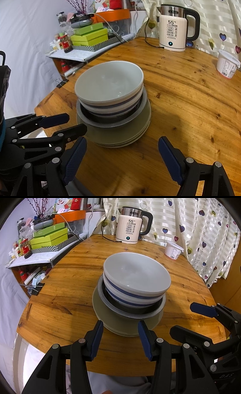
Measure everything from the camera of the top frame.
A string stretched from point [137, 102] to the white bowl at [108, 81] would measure 2.7 in.
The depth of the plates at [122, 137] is 6.5 in.
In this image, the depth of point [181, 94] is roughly 10.0 in.
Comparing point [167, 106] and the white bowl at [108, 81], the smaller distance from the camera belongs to the white bowl at [108, 81].
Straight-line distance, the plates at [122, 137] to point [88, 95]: 3.3 in.
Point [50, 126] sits 6.0 in from the camera.
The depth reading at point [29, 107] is 35.0 in.
